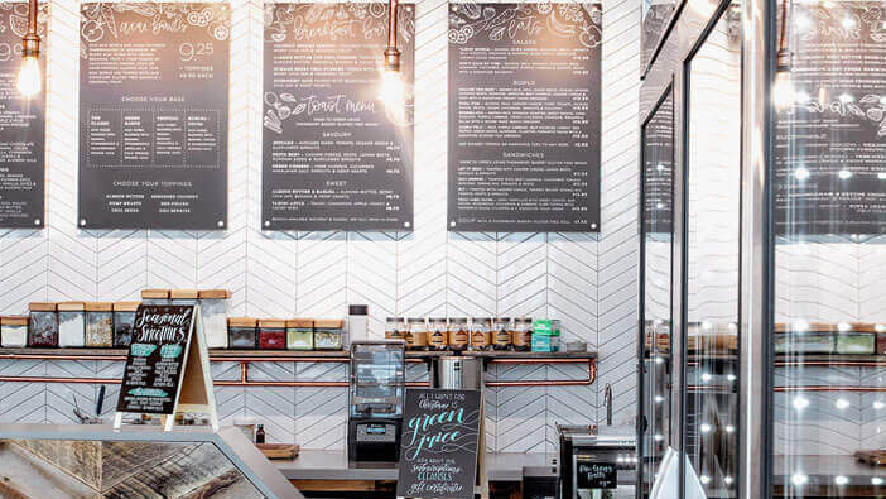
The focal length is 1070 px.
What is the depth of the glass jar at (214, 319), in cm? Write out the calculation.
Edges: (214, 289), (214, 349)
Actual size ≈ 29.0 cm
Size in the image = 349 − 289 = 60 px
Distance from the camera = focal length × actual size / size in the image = 1070 × 29.0 / 60 = 517.2 cm
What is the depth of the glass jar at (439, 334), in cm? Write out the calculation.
Edges: (437, 318), (438, 350)
Actual size ≈ 15.4 cm
Size in the image = √((438 − 437)² + (350 − 318)²) = 32 px
Distance from the camera = focal length × actual size / size in the image = 1070 × 15.4 / 32 = 514.9 cm
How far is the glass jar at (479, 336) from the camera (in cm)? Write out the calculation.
Edges: (481, 317), (481, 351)
Actual size ≈ 15.7 cm
Size in the image = 351 − 317 = 34 px
Distance from the camera = focal length × actual size / size in the image = 1070 × 15.7 / 34 = 494.1 cm
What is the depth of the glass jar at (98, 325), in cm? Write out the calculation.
Edges: (98, 302), (98, 348)
Actual size ≈ 21.6 cm
Size in the image = 348 − 302 = 46 px
Distance from the camera = focal length × actual size / size in the image = 1070 × 21.6 / 46 = 502.4 cm
